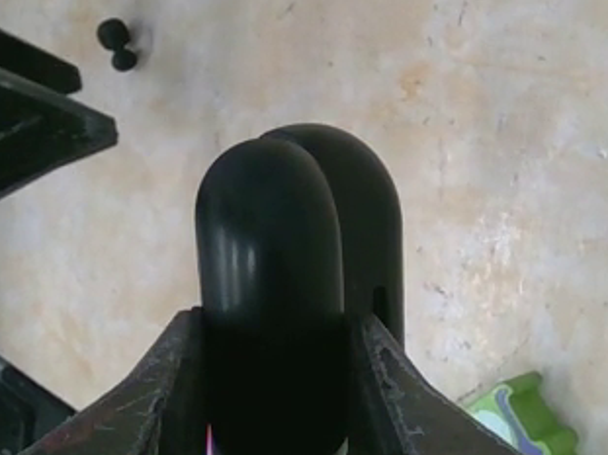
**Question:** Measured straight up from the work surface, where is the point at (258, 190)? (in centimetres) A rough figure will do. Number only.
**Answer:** 16

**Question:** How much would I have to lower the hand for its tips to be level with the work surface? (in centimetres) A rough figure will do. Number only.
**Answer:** 15

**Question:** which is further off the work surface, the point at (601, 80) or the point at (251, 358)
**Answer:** point at (251, 358)

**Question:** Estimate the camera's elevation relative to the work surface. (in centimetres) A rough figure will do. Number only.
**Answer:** 25

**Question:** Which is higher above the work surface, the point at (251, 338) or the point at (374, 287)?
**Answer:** point at (251, 338)

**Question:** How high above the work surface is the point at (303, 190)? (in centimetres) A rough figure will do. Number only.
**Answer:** 16

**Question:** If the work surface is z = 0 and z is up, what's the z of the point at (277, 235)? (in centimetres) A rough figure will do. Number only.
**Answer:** 16

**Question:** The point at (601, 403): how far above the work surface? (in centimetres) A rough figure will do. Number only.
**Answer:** 0

